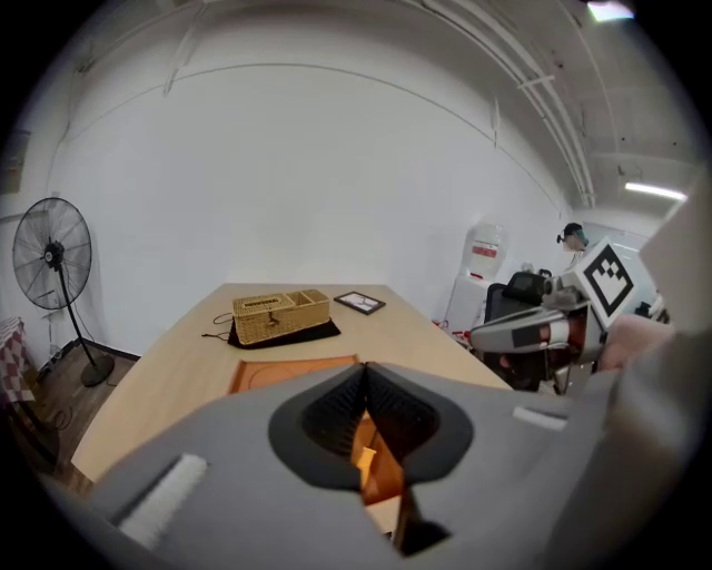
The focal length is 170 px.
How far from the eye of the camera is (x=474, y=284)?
112.1 cm

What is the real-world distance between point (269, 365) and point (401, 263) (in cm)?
97.7

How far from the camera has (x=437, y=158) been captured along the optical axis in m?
0.93

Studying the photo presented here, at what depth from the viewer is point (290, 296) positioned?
1.880 feet

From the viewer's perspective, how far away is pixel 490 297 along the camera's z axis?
88.6 cm

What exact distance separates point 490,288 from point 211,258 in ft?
5.48

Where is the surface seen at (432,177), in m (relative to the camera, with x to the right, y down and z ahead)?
(0.503, -0.722, 0.965)

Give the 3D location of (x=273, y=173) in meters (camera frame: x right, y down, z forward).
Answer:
(-0.443, -0.584, 0.729)

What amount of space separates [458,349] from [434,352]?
0.10 metres

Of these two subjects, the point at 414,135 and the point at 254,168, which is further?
the point at 414,135

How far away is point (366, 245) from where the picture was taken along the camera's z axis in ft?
3.25

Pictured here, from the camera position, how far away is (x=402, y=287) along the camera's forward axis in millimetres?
1157

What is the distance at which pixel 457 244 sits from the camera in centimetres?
118.7

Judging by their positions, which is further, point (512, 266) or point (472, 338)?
point (512, 266)

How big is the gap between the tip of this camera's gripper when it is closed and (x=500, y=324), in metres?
0.16

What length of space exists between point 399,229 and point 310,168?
2.082ft

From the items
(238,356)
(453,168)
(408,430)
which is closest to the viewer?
(408,430)

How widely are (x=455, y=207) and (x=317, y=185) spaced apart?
3.227ft

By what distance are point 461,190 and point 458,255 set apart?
0.51m

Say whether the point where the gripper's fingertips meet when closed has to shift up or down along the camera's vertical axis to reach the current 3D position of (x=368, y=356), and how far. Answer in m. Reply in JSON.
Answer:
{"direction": "down", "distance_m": 0.148}

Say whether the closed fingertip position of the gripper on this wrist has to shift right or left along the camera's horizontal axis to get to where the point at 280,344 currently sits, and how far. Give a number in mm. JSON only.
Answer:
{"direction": "left", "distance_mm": 227}

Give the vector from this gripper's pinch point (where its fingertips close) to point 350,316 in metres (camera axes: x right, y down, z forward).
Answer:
(-0.034, 0.075, 0.541)

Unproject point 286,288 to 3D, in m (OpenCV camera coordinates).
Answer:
(-0.381, 0.025, 0.856)

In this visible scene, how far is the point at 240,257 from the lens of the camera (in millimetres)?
810

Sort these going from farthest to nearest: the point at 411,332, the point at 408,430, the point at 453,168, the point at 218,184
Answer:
the point at 453,168 → the point at 218,184 → the point at 411,332 → the point at 408,430

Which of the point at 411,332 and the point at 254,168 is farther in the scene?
the point at 254,168

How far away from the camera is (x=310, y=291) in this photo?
632 mm
